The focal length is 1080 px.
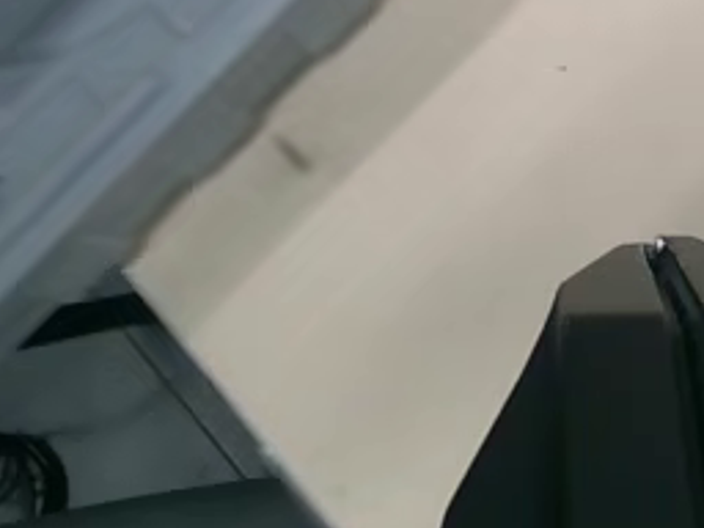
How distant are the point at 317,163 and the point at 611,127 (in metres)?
0.043

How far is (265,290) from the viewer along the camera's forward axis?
0.528ft

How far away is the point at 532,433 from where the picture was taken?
0.070 meters

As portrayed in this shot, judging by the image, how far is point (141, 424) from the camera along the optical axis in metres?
0.851

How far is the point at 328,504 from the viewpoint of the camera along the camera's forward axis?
0.504ft

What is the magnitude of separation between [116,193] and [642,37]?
0.075 m

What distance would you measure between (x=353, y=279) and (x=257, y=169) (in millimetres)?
23

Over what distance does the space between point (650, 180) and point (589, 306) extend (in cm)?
7.6

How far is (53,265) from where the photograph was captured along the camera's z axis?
153 mm

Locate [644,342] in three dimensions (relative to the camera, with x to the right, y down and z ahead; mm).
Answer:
(20, 5, 71)

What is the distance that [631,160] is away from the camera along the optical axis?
148 mm

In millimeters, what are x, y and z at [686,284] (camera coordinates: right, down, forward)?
(25, 2, 79)

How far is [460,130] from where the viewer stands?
15.5cm

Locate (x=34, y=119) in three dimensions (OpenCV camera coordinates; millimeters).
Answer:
(-46, -22, 167)

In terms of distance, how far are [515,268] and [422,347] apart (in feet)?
0.056

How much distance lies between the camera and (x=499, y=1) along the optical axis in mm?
156

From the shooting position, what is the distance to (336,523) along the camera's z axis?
153mm

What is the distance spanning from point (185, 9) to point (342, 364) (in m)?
0.056
